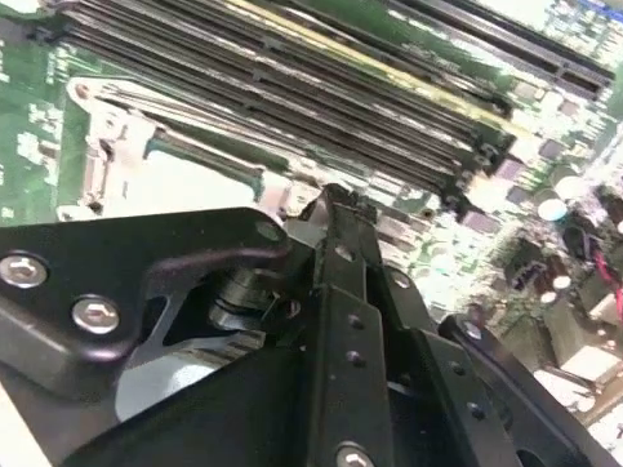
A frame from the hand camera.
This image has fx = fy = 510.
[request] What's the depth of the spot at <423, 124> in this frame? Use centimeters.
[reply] 16.3 cm
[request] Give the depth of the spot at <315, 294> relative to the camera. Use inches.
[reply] 3.9 in
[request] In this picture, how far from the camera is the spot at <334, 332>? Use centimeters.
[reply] 8.5 cm
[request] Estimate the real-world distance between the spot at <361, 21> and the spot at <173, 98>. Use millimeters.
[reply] 65 mm
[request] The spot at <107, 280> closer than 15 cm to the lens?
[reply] Yes
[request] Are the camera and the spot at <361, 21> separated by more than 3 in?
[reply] Yes
